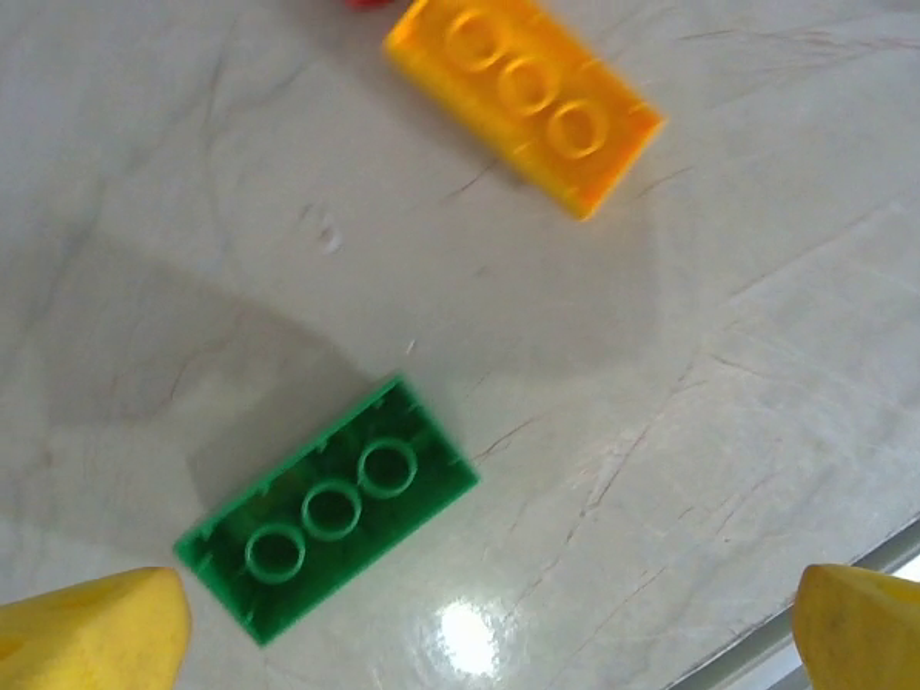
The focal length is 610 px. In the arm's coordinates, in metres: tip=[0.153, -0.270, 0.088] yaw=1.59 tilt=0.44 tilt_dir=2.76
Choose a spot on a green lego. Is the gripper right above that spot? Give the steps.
Green lego: at (375, 476)
Going straight down, the gripper lands at: (450, 512)
Offset right in the image ≈ -0.018 m
Offset up in the image ≈ 0.008 m
Image right, in the arm's axes = (cos(yaw), sin(yaw)) = (cos(1.59), sin(1.59)) = (-0.019, 1.000)
Image up, in the arm's axes = (-sin(yaw), cos(yaw)) = (-1.000, -0.019)
Move = offset right × image right + offset up × image up = -0.018 × (-0.019, 1.000) + 0.008 × (-1.000, -0.019) = (-0.008, -0.018) m
New position = tip + move = (0.153, -0.270) + (-0.008, -0.018) = (0.145, -0.288) m
Distance to move = √((-0.008)² + (-0.018)²) = 0.01970 m
Lined up (within 0.02 m)? 0.01970 < 0.02, so yes
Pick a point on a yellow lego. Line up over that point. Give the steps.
Yellow lego: at (504, 68)
Going straight down, the gripper lands at: (450, 512)
Offset right in the image ≈ 0.015 m
Offset up in the image ≈ 0.105 m
Image right, in the arm's axes = (cos(yaw), sin(yaw)) = (cos(1.59), sin(1.59)) = (-0.019, 1.000)
Image up, in the arm's axes = (-sin(yaw), cos(yaw)) = (-1.000, -0.019)
Move = offset right × image right + offset up × image up = 0.015 × (-0.019, 1.000) + 0.105 × (-1.000, -0.019) = (-0.105, 0.013) m
New position = tip + move = (0.153, -0.270) + (-0.105, 0.013) = (0.048, -0.257) m
Distance to move = √((-0.105)² + 0.013²) = 0.106 m
Lined up before the move (within 0.02 m)? 0.106 ≥ 0.02, so no
